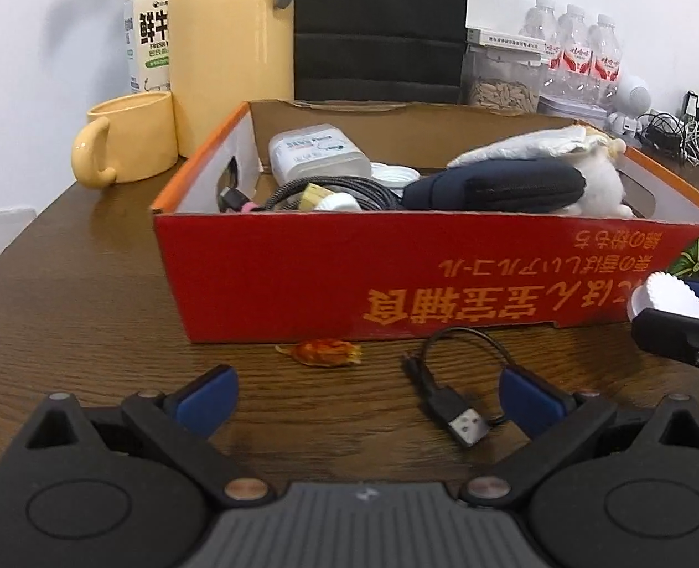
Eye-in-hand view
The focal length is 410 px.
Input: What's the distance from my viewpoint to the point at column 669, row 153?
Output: 57.6 cm
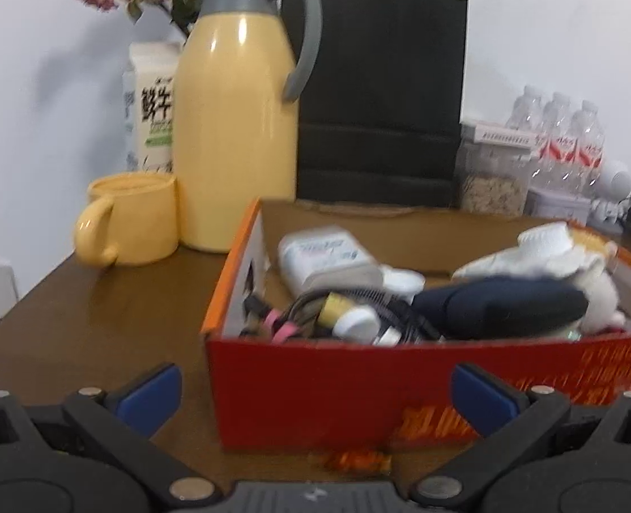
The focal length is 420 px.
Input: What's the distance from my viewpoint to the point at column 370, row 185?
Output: 56.7 cm
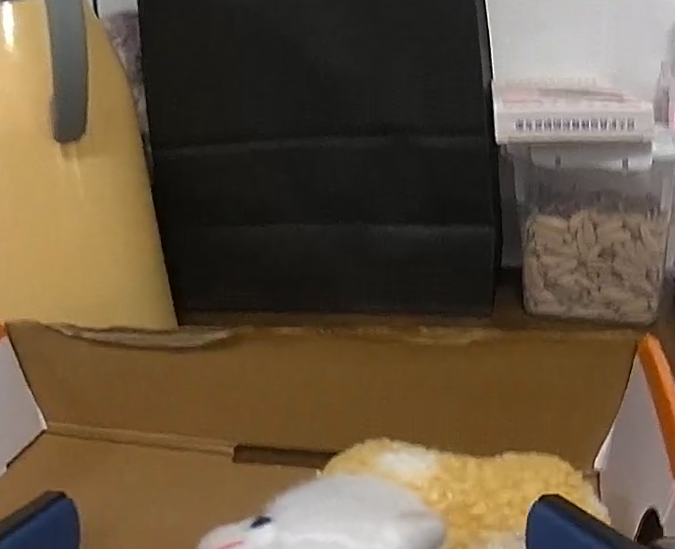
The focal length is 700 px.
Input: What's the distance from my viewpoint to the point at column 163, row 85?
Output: 50.2 cm
